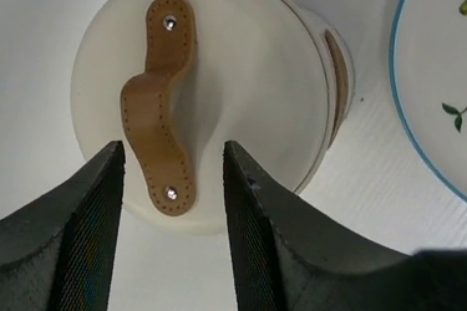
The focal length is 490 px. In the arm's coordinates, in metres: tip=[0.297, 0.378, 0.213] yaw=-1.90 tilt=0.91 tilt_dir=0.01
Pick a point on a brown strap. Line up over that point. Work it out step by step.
Brown strap: at (148, 126)
Where the gripper would land: (201, 138)
Error right in the image ≈ -0.012 m
Error up in the image ≈ 0.007 m
Image right, in the arm's axes = (cos(yaw), sin(yaw)) = (cos(-1.90), sin(-1.90)) = (-0.323, -0.946)
Image up, in the arm's axes = (-sin(yaw), cos(yaw)) = (0.946, -0.323)
Move = error right · image right + error up · image up = -0.012 · (-0.323, -0.946) + 0.007 · (0.946, -0.323) = (0.010, 0.009) m
Goal = tip + move = (0.297, 0.378) + (0.010, 0.009) = (0.307, 0.387) m
Distance to move = √(0.010² + 0.009²) = 0.013 m
Lined up already (within 0.02 m)? 0.013 < 0.02, so yes
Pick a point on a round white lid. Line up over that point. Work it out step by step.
Round white lid: at (253, 88)
Where the gripper would land: (201, 138)
Error right in the image ≈ 0.018 m
Error up in the image ≈ 0.019 m
Image right, in the arm's axes = (cos(yaw), sin(yaw)) = (cos(-1.90), sin(-1.90)) = (-0.323, -0.946)
Image up, in the arm's axes = (-sin(yaw), cos(yaw)) = (0.946, -0.323)
Move = error right · image right + error up · image up = 0.018 · (-0.323, -0.946) + 0.019 · (0.946, -0.323) = (0.012, -0.023) m
Goal = tip + move = (0.297, 0.378) + (0.012, -0.023) = (0.309, 0.355) m
Distance to move = √(0.012² + (-0.023)²) = 0.026 m
Lined up already (within 0.02 m)? 0.026 ≥ 0.02, so no
